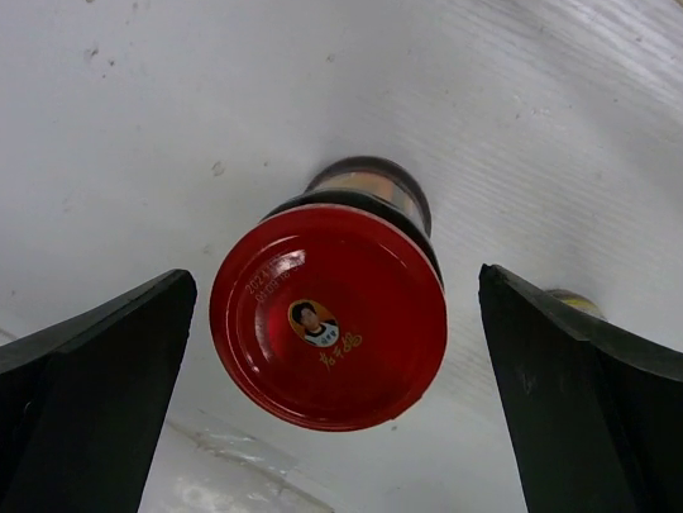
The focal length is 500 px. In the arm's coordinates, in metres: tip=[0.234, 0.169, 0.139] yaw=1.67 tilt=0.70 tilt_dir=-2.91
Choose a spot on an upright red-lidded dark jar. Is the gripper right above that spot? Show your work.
Upright red-lidded dark jar: at (326, 329)
Where the gripper would land: (335, 277)
Error right in the picture ≈ 0.000 m
Error up in the picture ≈ -0.010 m
Picture right, in the arm's axes = (cos(yaw), sin(yaw)) = (cos(1.67), sin(1.67)) = (-0.099, 0.995)
Picture up, in the arm's axes = (-sin(yaw), cos(yaw)) = (-0.995, -0.099)
Move = error right × picture right + error up × picture up = 0.000 × (-0.099, 0.995) + (-0.010) × (-0.995, -0.099) = (0.010, 0.001) m
New position = tip + move = (0.234, 0.169) + (0.010, 0.001) = (0.244, 0.170) m
Length of the move = √(0.010² + 0.001²) = 0.010 m
Lined up (within 0.02 m)? 0.010 < 0.02, so yes
